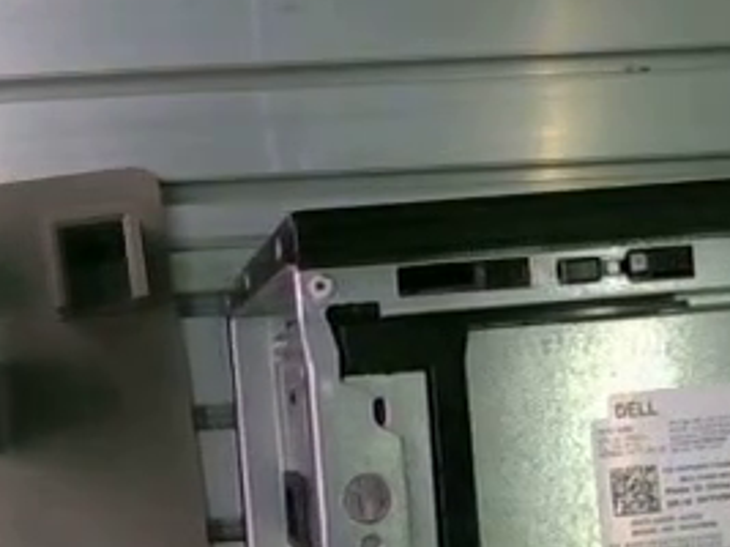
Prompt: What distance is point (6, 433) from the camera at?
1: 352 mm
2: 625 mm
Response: 1

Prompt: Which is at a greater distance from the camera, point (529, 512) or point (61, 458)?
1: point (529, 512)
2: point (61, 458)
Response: 2

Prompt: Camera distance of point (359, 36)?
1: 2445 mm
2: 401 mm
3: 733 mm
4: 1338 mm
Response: 2

